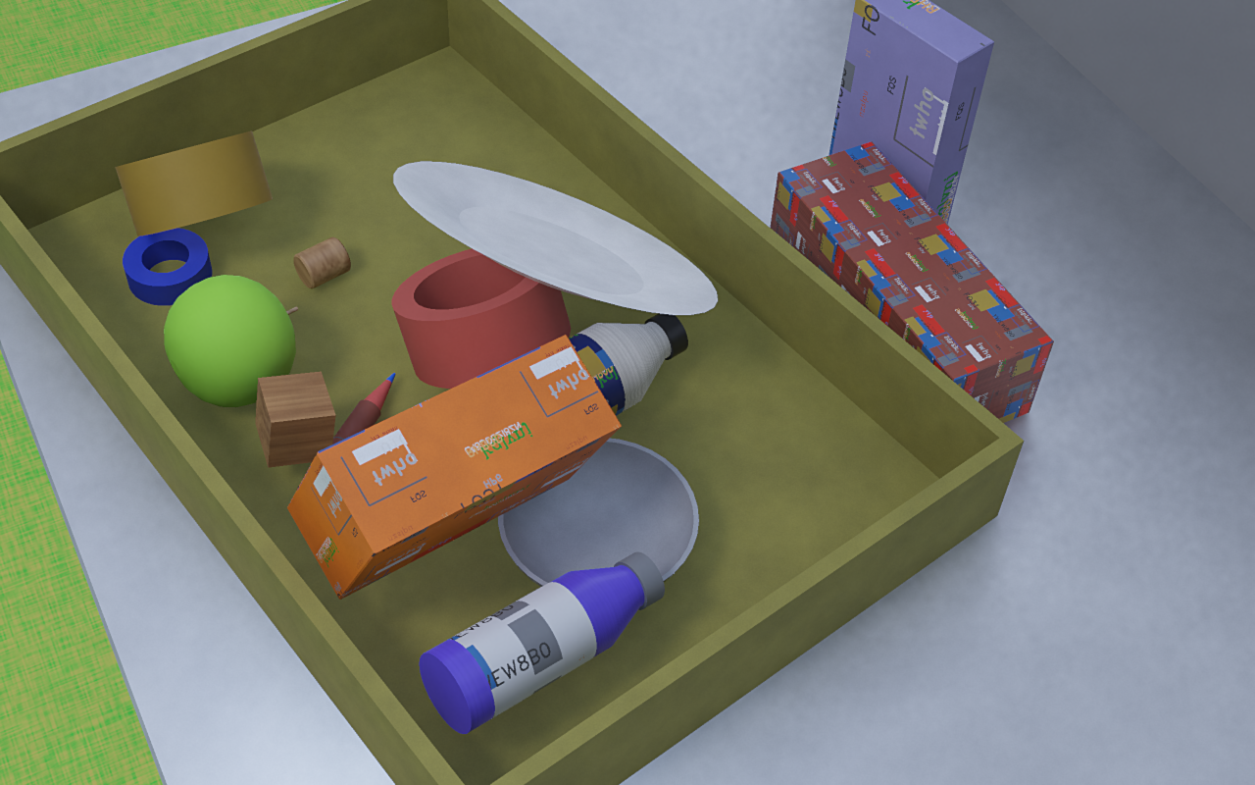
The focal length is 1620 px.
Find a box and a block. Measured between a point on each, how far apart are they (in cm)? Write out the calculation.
Box: pixel (912, 91), depth ≈ 108.8 cm
Block: pixel (293, 418), depth ≈ 96.9 cm
Gap across the image ≈ 44.7 cm
Depth gap = 108.8 − 96.9 = 11.9 cm
Distance = √(gap across the image² + depth gap²) = √(44.7² + 11.9²) = 46.3 cm
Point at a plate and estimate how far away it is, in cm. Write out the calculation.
Position in the image: (555, 238)
Edges: (393, 176), (716, 302)
Size in pixels = √((716 − 393)² + (302 − 176)²) = 347 px
Real size ≈ 21.6 cm
Distance from the camera = focal length × real size ÷ size in pixels = 1620 × 21.6 ÷ 347 = 100.8 cm
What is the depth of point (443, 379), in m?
1.00
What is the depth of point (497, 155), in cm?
121.8
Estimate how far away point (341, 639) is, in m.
0.85
